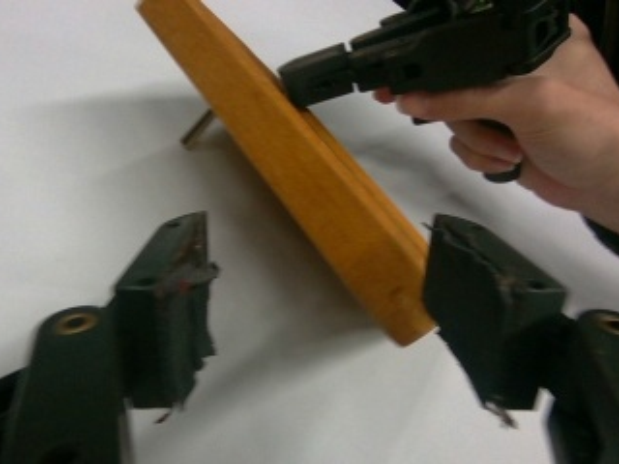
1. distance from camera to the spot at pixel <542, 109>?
I'd estimate 0.209 meters.
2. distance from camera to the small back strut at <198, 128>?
I'd estimate 0.229 meters.
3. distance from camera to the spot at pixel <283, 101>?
I'd estimate 0.173 meters.
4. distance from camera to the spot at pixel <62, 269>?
I'd estimate 0.163 meters.
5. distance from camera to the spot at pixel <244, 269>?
I'd estimate 0.198 meters.
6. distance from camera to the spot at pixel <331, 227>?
I'd estimate 0.146 meters.
